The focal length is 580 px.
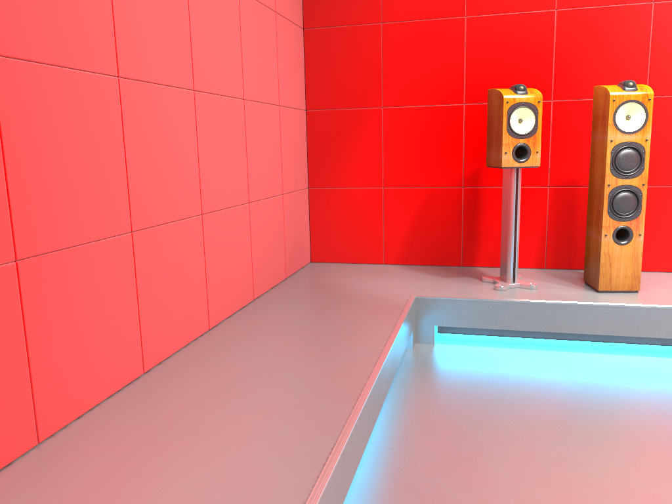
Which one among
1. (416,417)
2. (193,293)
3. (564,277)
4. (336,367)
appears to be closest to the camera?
(336,367)

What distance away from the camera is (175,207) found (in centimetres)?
221

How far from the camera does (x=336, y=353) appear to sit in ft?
7.20

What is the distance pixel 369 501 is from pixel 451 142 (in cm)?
242

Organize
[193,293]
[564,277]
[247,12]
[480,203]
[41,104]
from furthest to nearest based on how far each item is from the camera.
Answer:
[480,203] → [564,277] → [247,12] → [193,293] → [41,104]

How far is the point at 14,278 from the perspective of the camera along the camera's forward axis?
1.46 meters

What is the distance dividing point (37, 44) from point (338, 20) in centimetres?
240

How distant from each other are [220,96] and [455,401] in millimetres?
1636

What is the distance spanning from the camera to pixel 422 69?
3.53 m

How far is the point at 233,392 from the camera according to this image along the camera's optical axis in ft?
6.10

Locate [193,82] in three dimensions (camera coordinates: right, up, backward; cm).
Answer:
(-57, 68, -233)

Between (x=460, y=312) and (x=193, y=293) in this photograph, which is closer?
(x=193, y=293)

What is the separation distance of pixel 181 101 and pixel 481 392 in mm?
1676

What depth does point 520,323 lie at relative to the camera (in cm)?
287

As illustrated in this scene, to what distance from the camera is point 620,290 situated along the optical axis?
116 inches

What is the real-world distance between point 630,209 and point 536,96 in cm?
73

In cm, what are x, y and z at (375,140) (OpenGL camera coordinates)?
(25, 71, -368)

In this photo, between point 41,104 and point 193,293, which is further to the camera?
point 193,293

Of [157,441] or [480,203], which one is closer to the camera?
[157,441]

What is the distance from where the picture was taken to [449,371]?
8.66 feet

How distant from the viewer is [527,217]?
11.6ft

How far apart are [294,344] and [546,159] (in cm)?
204

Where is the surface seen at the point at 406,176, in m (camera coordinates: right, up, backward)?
(0.44, 0.47, -3.67)
